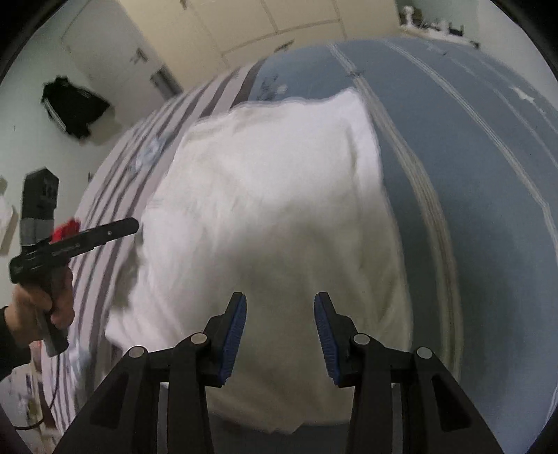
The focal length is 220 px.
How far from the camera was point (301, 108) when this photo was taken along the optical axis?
0.313 meters

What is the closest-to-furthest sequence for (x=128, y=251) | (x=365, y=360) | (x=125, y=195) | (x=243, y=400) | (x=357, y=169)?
(x=365, y=360) < (x=243, y=400) < (x=357, y=169) < (x=128, y=251) < (x=125, y=195)

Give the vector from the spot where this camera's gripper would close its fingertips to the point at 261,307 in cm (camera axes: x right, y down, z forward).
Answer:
(-1.6, 2.2, 5.7)

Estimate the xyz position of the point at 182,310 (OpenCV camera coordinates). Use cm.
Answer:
(-10.4, 7.4, 21.0)

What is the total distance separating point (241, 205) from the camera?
251mm

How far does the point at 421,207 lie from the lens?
7.23 inches

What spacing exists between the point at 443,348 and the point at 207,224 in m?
0.278

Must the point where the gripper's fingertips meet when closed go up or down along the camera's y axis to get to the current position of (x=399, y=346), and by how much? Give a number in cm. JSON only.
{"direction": "down", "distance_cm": 4.6}

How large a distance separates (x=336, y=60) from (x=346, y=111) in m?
0.314

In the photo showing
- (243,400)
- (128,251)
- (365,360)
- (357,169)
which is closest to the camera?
(365,360)

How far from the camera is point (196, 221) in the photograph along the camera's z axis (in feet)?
0.857

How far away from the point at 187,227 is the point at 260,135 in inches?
7.12

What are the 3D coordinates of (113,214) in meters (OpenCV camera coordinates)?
(-0.404, -0.066, 0.417)

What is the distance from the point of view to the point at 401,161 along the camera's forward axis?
0.709ft

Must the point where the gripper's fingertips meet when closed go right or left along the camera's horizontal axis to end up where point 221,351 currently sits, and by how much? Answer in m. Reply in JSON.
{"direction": "left", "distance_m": 0.023}

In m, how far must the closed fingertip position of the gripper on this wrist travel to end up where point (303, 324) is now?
0.055

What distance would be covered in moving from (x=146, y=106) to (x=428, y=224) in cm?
287.0

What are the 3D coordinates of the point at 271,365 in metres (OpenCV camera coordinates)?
(-0.006, 0.104, 0.161)

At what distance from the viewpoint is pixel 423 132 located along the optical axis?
0.731ft

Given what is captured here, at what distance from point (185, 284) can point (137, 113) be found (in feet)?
9.356

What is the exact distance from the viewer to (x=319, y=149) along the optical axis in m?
0.260

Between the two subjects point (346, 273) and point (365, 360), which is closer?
point (365, 360)

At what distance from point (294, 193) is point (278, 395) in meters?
0.203

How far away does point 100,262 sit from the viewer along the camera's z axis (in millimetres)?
343

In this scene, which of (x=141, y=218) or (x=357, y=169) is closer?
(x=357, y=169)

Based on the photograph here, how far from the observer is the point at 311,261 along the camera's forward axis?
193 millimetres
